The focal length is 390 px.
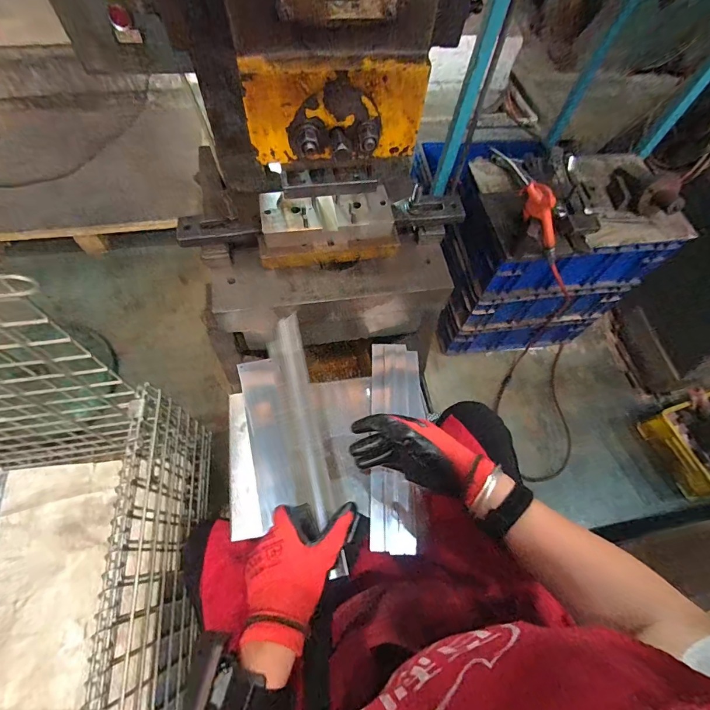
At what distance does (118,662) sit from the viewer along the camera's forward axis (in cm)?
55.5

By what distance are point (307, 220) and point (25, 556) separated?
95.8 centimetres

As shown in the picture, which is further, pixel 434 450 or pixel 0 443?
pixel 0 443

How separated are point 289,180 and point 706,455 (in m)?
1.281

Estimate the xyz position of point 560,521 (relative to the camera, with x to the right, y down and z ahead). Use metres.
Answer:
(0.203, 0.164, 0.380)

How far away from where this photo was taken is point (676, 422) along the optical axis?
112.0cm

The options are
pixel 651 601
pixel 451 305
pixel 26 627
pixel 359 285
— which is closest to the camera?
pixel 651 601

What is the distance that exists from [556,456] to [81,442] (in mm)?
1224

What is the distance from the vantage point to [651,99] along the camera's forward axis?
1515mm

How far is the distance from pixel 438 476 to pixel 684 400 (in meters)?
1.114

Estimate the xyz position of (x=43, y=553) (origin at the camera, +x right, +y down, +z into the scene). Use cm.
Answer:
(-68.2, 43.4, 84.5)

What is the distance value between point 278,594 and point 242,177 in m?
0.594

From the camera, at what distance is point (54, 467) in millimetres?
911

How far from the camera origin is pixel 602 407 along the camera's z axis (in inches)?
47.82

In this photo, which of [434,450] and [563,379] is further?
[563,379]

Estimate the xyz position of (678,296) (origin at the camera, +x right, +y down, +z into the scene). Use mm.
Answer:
(1073, -192, 1279)

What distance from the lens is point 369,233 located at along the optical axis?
1.863ft

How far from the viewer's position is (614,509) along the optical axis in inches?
43.94

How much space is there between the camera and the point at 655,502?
1.088 m

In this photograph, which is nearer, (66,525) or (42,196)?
(66,525)

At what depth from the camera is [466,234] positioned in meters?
1.032

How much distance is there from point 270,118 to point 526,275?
76.5 cm

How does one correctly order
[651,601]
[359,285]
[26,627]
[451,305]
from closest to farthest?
[651,601] → [359,285] → [26,627] → [451,305]
